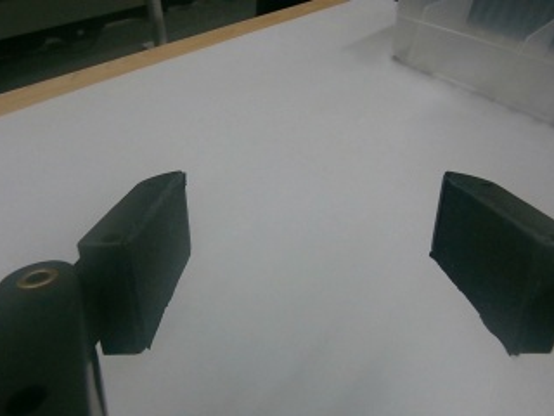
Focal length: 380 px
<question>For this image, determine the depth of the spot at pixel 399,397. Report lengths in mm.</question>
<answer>176 mm</answer>
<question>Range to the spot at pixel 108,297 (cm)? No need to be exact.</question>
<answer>7 cm</answer>
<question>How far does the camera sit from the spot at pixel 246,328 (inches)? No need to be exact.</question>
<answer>8 in</answer>
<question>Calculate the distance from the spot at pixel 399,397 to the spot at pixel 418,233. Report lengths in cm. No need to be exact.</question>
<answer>11 cm</answer>
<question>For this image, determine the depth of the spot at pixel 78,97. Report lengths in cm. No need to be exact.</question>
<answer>35 cm</answer>
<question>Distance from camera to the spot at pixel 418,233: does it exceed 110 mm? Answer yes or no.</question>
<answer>yes</answer>
